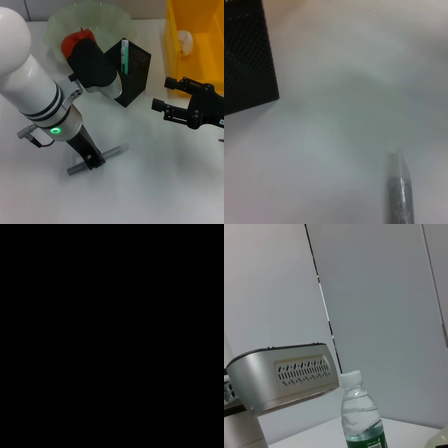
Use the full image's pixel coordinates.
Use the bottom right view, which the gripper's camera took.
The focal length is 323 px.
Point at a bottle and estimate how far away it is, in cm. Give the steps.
Location: (363, 438)
Edge pixels: (343, 430), (382, 421)
Span in the image = sqrt((382 - 343)^2 + (430 - 421)^2) = 40 px
Physical span ≈ 5.9 cm
Depth = focal length * physical span / span in the image = 323 * 5.9 / 40 = 47.6 cm
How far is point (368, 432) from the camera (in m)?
0.466
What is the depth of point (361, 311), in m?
0.790
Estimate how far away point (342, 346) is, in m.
0.909
